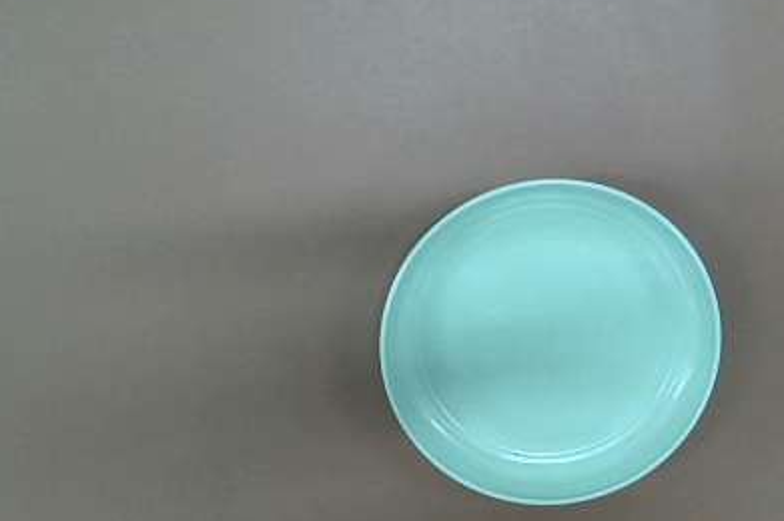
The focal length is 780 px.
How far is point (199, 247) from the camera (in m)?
0.45
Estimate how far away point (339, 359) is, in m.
0.47
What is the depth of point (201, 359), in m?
0.47
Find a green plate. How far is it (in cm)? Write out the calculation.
Position in the image: (550, 335)
Endpoints: (381, 342), (720, 342)
Span in pixels = 720 − 381 = 339 px
True span ≈ 19.7 cm
Distance from the camera = focal length × true span / span in pixels = 780 × 19.7 / 339 = 45.3 cm
